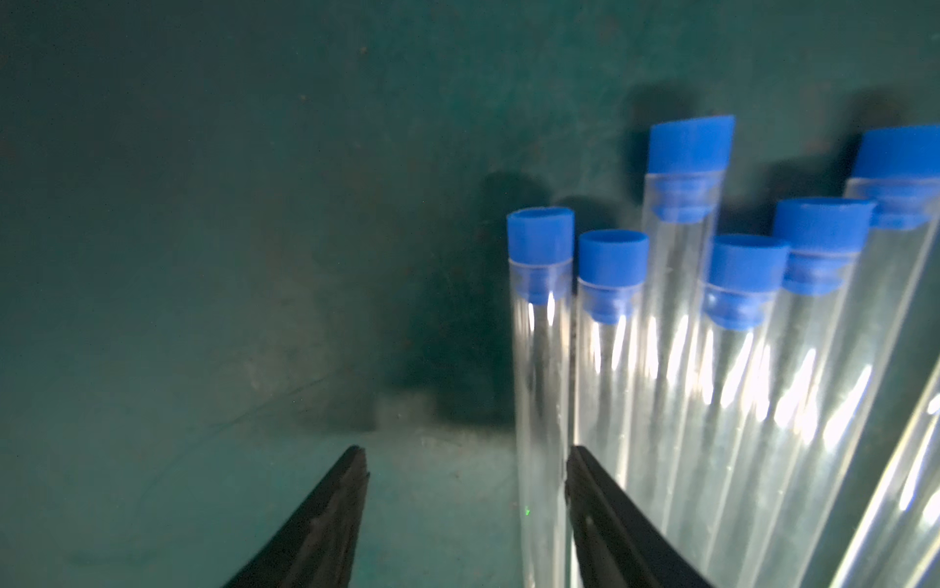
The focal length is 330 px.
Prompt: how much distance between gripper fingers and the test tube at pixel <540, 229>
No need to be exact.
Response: approx. 68 millimeters

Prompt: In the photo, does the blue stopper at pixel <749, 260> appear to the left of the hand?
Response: nope

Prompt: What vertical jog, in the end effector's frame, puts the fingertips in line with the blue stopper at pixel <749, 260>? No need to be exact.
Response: 61 millimeters up

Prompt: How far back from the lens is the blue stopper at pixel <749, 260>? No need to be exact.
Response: approx. 71 millimeters

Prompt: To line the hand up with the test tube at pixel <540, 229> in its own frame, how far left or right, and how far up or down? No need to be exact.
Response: 17 millimeters right; 65 millimeters up

